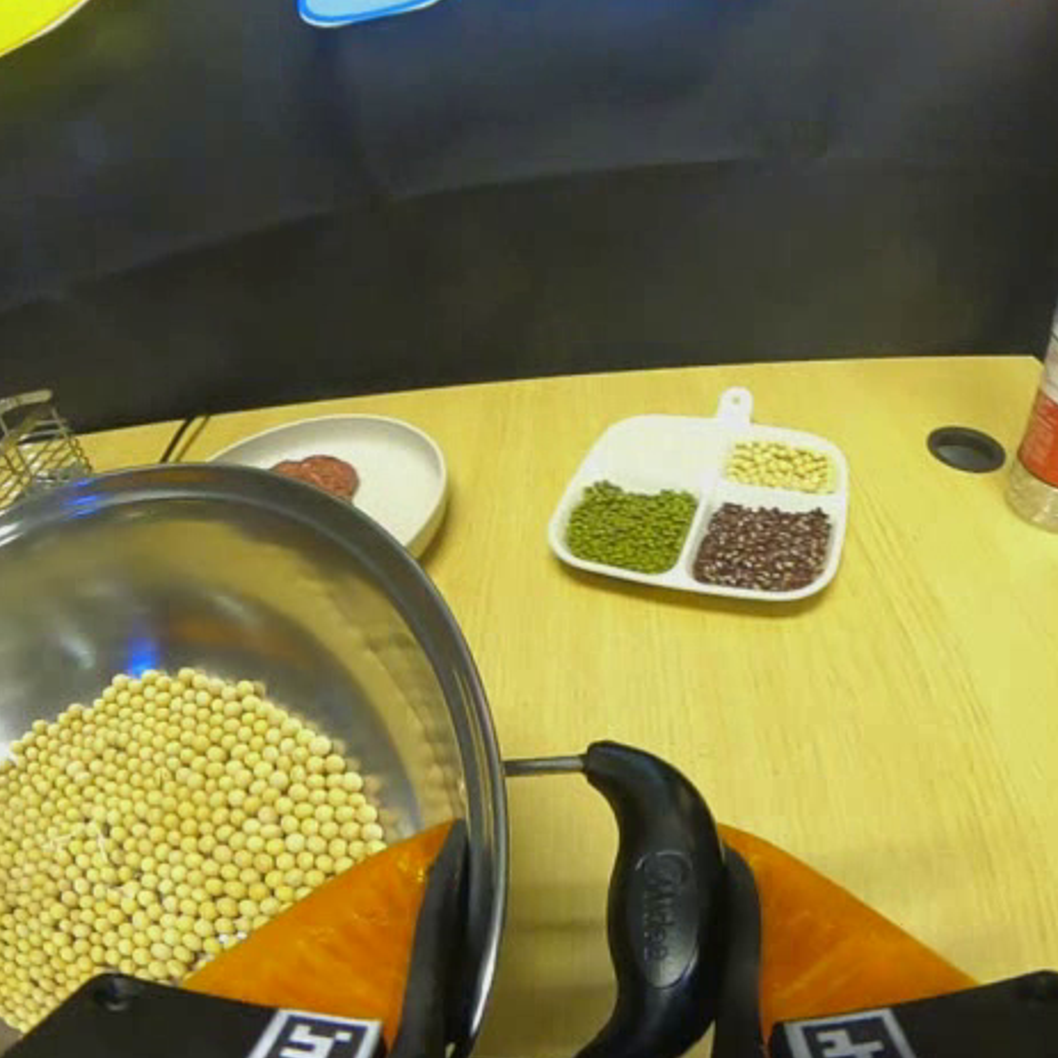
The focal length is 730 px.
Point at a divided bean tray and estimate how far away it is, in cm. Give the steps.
Pixel: (668, 451)
Edges: (580, 465), (846, 512)
Span in the image = √((846 - 580)² + (512 - 465)²) = 270 px
Real span ≈ 16.6 cm
Distance from the camera = focal length · real span / span in the image = 730 · 16.6 / 270 = 44.9 cm
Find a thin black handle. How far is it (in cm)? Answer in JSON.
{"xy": [668, 862], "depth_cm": 10.7}
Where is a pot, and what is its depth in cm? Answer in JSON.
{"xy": [220, 570], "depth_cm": 22.0}
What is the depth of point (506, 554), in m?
0.429
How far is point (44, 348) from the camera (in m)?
0.588
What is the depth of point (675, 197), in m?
0.517
